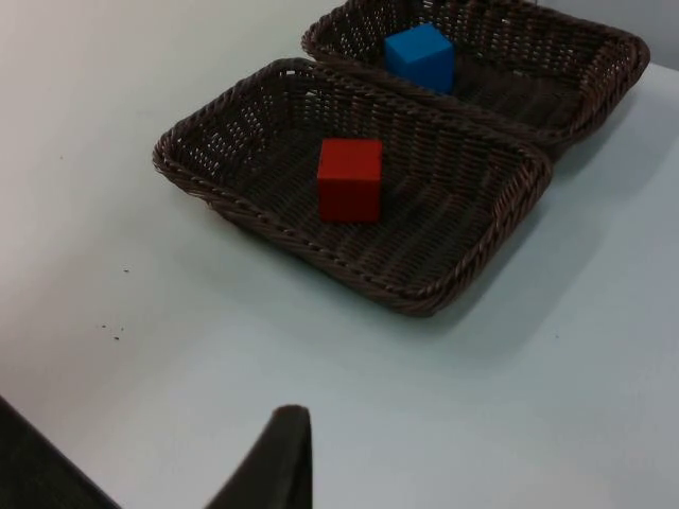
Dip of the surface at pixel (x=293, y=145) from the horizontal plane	0 deg
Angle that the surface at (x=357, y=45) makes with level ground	69 deg
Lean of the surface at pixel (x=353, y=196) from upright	1 deg
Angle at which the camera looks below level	47 deg
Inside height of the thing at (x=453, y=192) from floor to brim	52 millimetres
